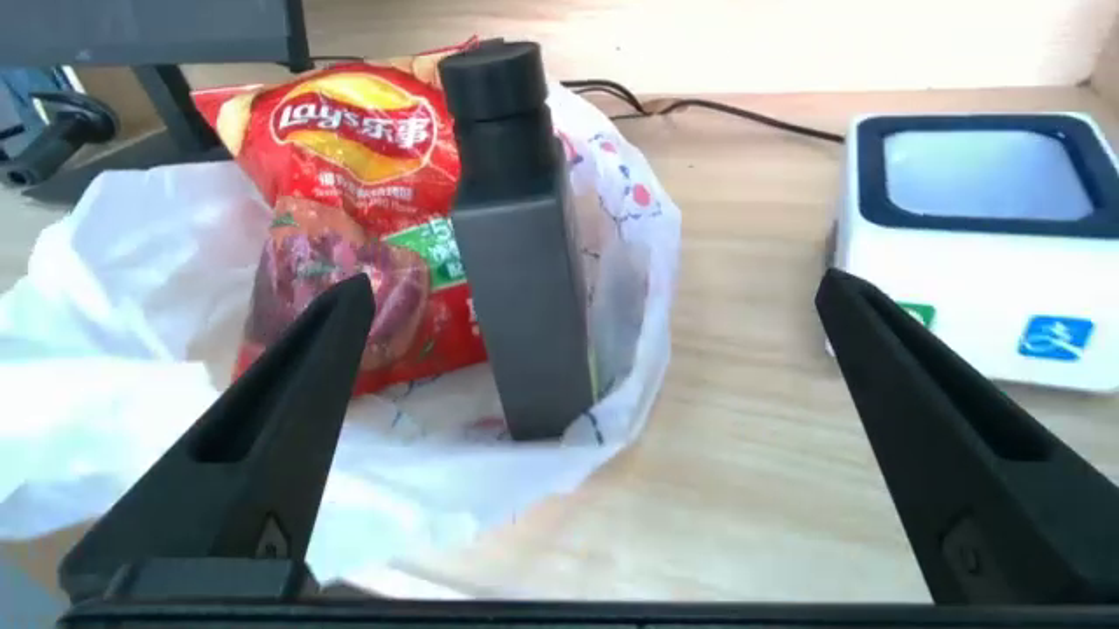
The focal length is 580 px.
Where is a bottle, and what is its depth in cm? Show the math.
Pixel: (511, 210)
Opposite edges: (459, 249), (575, 231)
Size in pixels = √((575 - 459)² + (249 - 231)²) = 117 px
Physical size ≈ 3.8 cm
Distance from the camera = focal length · physical size / size in pixels = 580 · 3.8 / 117 = 18.8 cm
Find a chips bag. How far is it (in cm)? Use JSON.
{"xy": [336, 137], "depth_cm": 26.8}
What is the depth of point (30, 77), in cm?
64.9
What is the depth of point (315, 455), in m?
0.09
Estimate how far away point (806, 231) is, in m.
0.33
